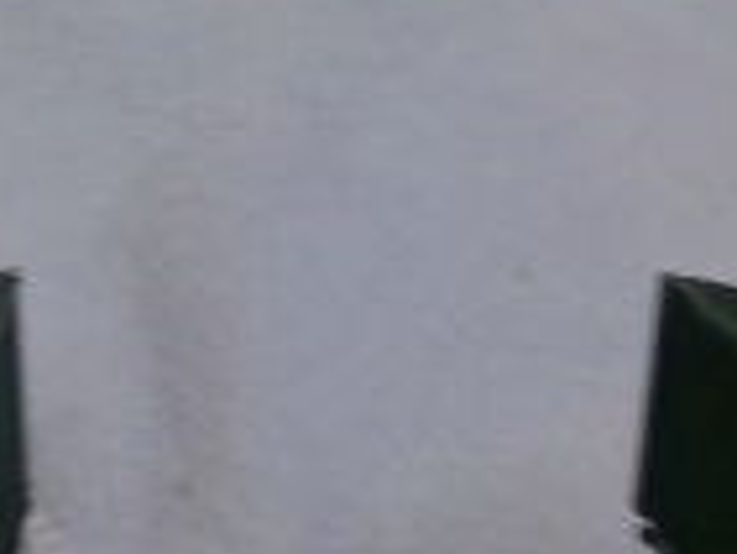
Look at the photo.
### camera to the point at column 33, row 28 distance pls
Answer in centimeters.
20.2

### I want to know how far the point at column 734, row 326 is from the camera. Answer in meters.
0.095

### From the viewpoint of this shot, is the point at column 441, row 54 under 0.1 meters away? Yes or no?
no

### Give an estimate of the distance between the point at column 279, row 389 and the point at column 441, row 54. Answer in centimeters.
9.6

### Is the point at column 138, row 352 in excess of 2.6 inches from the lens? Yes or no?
yes

